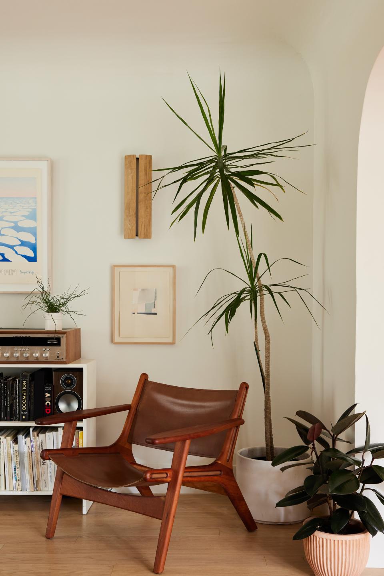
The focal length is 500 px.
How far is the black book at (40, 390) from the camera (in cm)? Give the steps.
Edges: (42, 367), (41, 417)
True size ≈ 30.3 cm
Apparent size = √((42 - 41)² + (417 - 367)²) = 50 px
Depth = focal length · true size / apparent size = 500 · 30.3 / 50 = 303.0 cm
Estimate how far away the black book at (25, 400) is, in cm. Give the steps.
Edges: (25, 372), (24, 421)
True size ≈ 29.2 cm
Apparent size = √((25 - 24)² + (421 - 372)²) = 49 px
Depth = focal length · true size / apparent size = 500 · 29.2 / 49 = 298.0 cm
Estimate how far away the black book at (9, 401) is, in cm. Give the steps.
Edges: (9, 376), (9, 421)
True size ≈ 26.9 cm
Apparent size = 421 - 376 = 45 px
Depth = focal length · true size / apparent size = 500 · 26.9 / 45 = 298.9 cm
